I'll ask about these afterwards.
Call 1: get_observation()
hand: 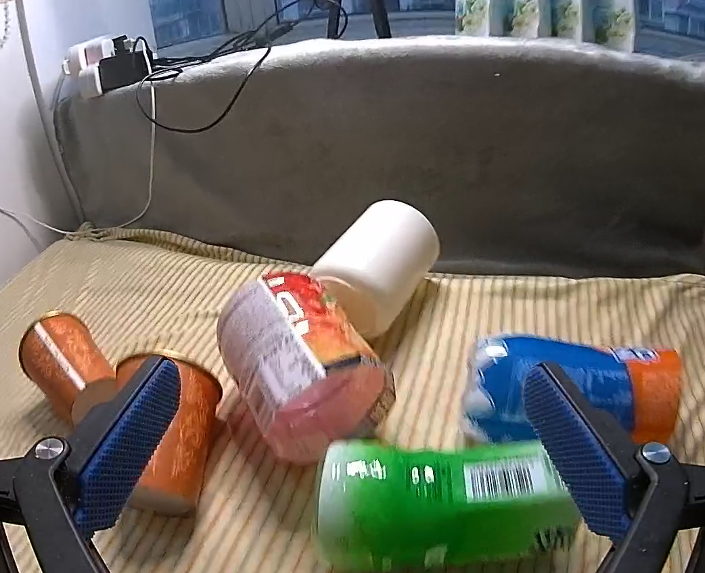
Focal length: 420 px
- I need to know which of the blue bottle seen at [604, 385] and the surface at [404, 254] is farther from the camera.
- The surface at [404, 254]
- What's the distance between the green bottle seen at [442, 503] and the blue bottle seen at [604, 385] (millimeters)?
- 104 mm
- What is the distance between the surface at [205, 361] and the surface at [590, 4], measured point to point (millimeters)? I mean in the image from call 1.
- 580 mm
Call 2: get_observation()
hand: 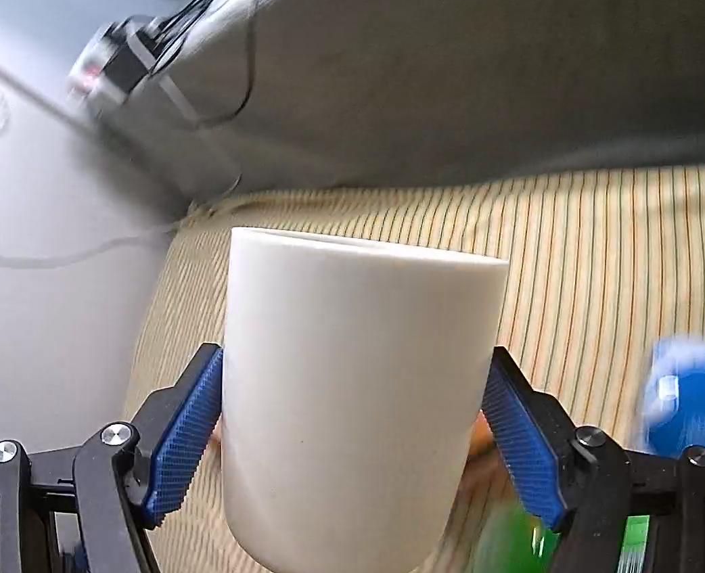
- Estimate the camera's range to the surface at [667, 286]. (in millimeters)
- 188 mm
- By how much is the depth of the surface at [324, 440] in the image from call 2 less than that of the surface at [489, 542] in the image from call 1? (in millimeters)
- 75 mm
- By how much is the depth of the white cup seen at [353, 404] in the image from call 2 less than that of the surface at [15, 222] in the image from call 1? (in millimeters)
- 398 mm
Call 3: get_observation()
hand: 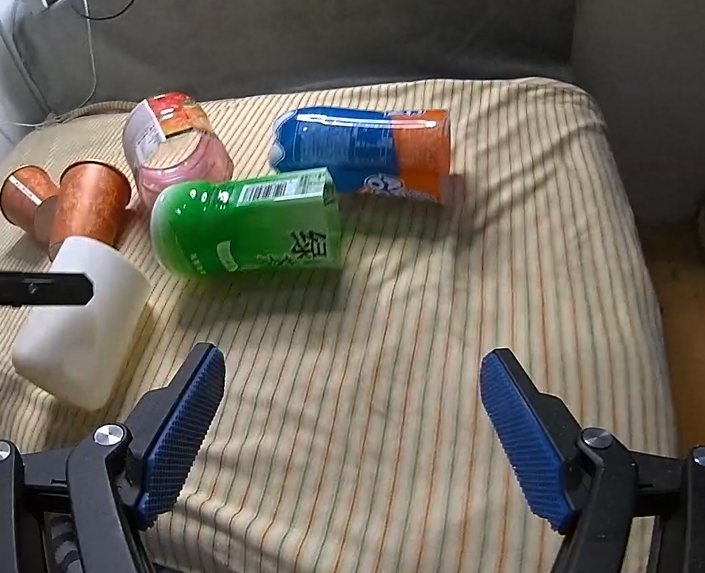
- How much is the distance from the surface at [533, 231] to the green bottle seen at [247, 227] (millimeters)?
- 185 mm
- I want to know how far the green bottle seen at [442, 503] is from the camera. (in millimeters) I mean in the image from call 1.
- 153 mm
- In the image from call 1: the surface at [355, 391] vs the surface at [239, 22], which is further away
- The surface at [239, 22]
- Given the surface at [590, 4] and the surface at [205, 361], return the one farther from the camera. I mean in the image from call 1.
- The surface at [590, 4]
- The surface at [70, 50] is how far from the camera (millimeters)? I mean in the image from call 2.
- 445 mm
